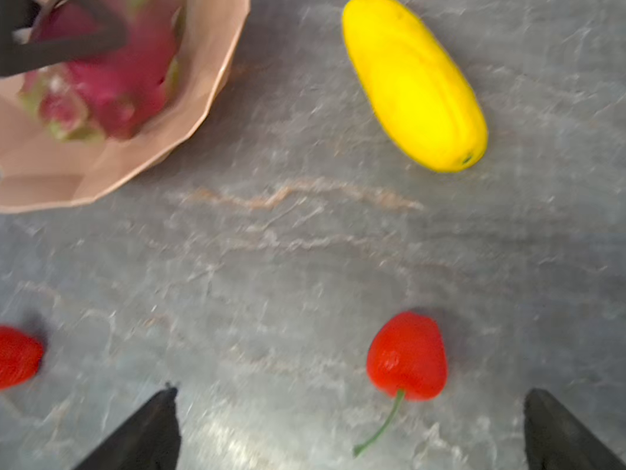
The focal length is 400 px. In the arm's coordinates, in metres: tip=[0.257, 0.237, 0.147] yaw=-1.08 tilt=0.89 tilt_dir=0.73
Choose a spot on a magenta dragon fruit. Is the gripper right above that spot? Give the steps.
Magenta dragon fruit: at (120, 72)
Spot straight below the gripper: (405, 386)
Gap right in the image ≈ -0.176 m
Gap up in the image ≈ 0.180 m
Image right, in the arm's axes = (cos(yaw), sin(yaw)) = (cos(-1.08), sin(-1.08)) = (0.471, -0.882)
Image up, in the arm's axes = (-sin(yaw), cos(yaw)) = (0.882, 0.471)
Move = gap right · image right + gap up · image up = -0.176 · (0.471, -0.882) + 0.180 · (0.882, 0.471) = (0.076, 0.240) m
Target = tip + move = (0.257, 0.237) + (0.076, 0.240) = (0.333, 0.477) m
Distance to move = √(0.076² + 0.240²) = 0.252 m
Lined up (within 0.02 m)? 0.252 ≥ 0.02, so no
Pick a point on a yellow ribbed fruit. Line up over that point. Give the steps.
Yellow ribbed fruit: at (415, 82)
Spot straight below the gripper: (405, 386)
Gap right in the image ≈ 0.017 m
Gap up in the image ≈ 0.142 m
Image right, in the arm's axes = (cos(yaw), sin(yaw)) = (cos(-1.08), sin(-1.08)) = (0.471, -0.882)
Image up, in the arm's axes = (-sin(yaw), cos(yaw)) = (0.882, 0.471)
Move = gap right · image right + gap up · image up = 0.017 · (0.471, -0.882) + 0.142 · (0.882, 0.471) = (0.133, 0.052) m
Target = tip + move = (0.257, 0.237) + (0.133, 0.052) = (0.390, 0.289) m
Distance to move = √(0.133² + 0.052²) = 0.143 m
Already lined up (within 0.02 m)? 0.143 ≥ 0.02, so no
